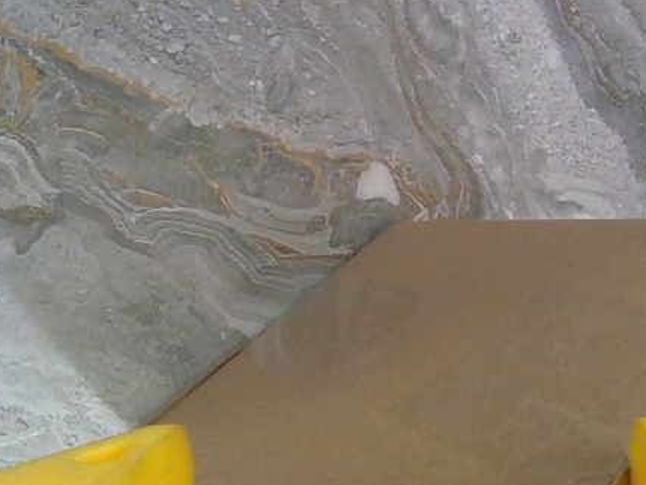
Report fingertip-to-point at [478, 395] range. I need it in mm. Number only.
34
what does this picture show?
it's a close view from a gripper with yellow tips, looking at a plain brown flat-faced object against a grey, swirly stone-patterned surface.
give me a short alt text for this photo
brown flat object on grey marbled surface
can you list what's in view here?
a flat brown panel or box-like surface, a grey marbled stone-look surface, and yellow gripper fingertips at the bottom edge.
